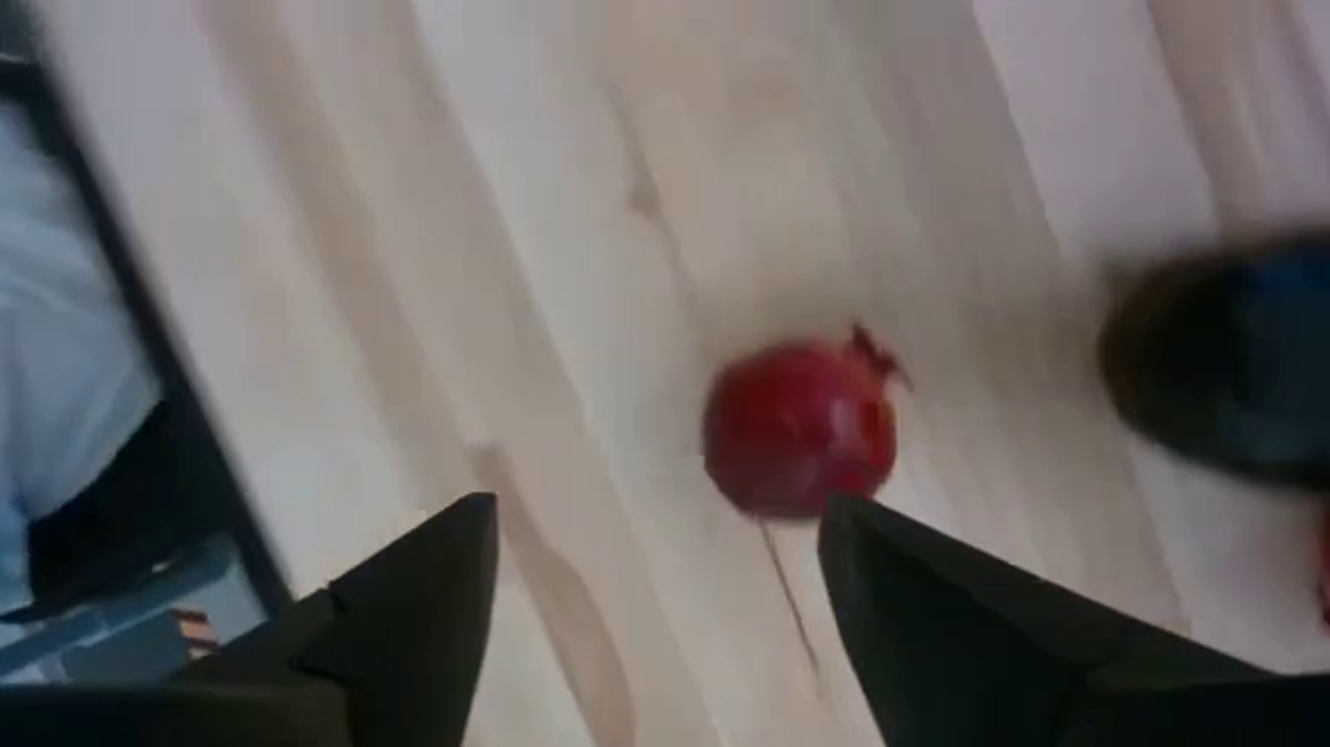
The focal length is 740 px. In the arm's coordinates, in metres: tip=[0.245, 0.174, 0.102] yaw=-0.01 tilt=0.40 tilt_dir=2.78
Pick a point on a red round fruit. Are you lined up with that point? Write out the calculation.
Red round fruit: pixel (795, 429)
Where the gripper would land: (766, 415)
Gap right in the image ≈ 0.008 m
Gap up in the image ≈ -0.002 m
Image right, in the arm's axes = (cos(yaw), sin(yaw)) = (cos(-0.01), sin(-0.01)) = (1.000, -0.010)
Image up, in the arm's axes = (-sin(yaw), cos(yaw)) = (0.010, 1.000)
Move = gap right * image right + gap up * image up = 0.008 * (1.000, -0.010) + (-0.002) * (0.010, 1.000) = (0.008, -0.002) m
Goal = tip + move = (0.245, 0.174) + (0.008, -0.002) = (0.253, 0.172) m
Length of the move = sqrt(0.008^2 + (-0.002)^2) = 0.008 m
Lined up (within 0.02 m)? 0.008 < 0.02, so yes
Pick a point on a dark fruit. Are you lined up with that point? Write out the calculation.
Dark fruit: pixel (1226, 363)
Where the gripper would land: (766, 415)
Gap right in the image ≈ 0.088 m
Gap up in the image ≈ 0.019 m
Image right, in the arm's axes = (cos(yaw), sin(yaw)) = (cos(-0.01), sin(-0.01)) = (1.000, -0.010)
Image up, in the arm's axes = (-sin(yaw), cos(yaw)) = (0.010, 1.000)
Move = gap right * image right + gap up * image up = 0.088 * (1.000, -0.010) + 0.019 * (0.010, 1.000) = (0.088, 0.018) m
Goal = tip + move = (0.245, 0.174) + (0.088, 0.018) = (0.333, 0.192) m
Length of the move = sqrt(0.088^2 + 0.018^2) = 0.090 m
Lined up (within 0.02 m)? 0.090 >= 0.02, so no
